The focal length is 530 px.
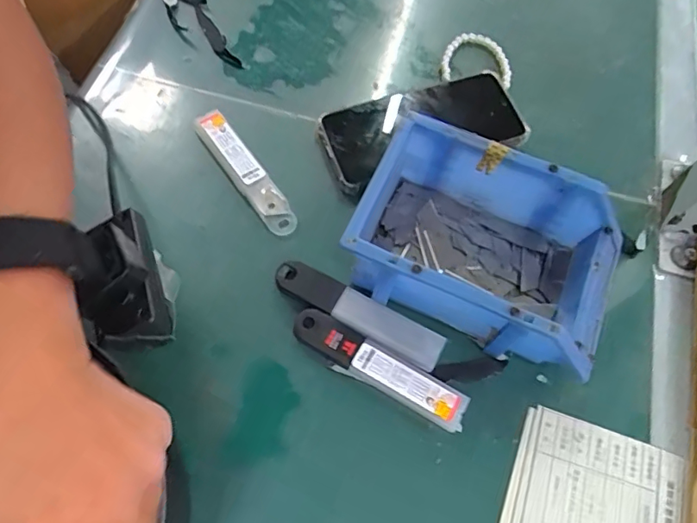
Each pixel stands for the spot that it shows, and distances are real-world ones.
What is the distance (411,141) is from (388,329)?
14.0 cm

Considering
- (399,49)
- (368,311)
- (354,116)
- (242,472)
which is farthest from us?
(399,49)

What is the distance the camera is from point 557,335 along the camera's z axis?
12.29 inches

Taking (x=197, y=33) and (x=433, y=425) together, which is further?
(x=197, y=33)

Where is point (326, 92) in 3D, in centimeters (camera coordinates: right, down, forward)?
(-1.9, -14.9, 46.9)

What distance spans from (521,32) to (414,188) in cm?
24.9

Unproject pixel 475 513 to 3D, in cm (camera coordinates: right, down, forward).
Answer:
(8.0, 15.9, 33.4)

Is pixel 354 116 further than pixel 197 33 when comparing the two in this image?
No

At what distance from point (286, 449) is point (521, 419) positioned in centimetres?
15.9

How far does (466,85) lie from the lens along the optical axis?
0.47 metres

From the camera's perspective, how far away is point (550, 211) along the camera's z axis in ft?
1.29

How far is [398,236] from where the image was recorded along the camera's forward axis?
1.329ft

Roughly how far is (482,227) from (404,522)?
219 millimetres

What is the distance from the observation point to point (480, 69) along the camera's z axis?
1.584 ft

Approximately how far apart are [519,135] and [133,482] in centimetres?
38.8

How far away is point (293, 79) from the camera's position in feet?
1.56

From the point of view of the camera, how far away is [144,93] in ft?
1.60

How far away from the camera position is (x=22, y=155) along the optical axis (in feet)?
0.77

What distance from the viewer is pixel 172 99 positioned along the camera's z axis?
48.3 centimetres

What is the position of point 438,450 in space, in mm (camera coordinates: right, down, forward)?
(60, 125, 351)

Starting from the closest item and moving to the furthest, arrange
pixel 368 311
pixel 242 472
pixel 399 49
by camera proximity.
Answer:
pixel 242 472 → pixel 368 311 → pixel 399 49

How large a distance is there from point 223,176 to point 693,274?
37.7 centimetres

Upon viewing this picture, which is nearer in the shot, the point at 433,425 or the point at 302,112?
the point at 433,425
